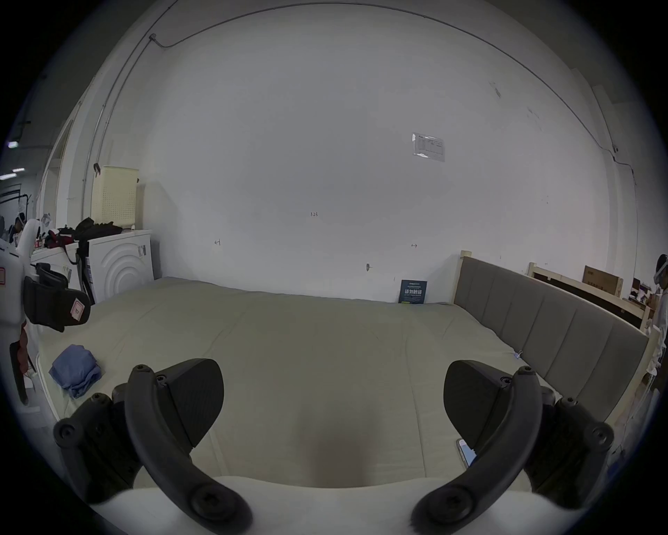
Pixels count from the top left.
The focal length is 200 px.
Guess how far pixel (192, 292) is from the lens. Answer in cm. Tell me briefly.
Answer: 93.4 centimetres from the camera.
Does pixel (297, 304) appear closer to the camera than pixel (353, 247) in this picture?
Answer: Yes.
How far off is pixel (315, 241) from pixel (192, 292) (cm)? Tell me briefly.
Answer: ~78.6 centimetres
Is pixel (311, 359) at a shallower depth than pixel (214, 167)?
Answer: Yes.
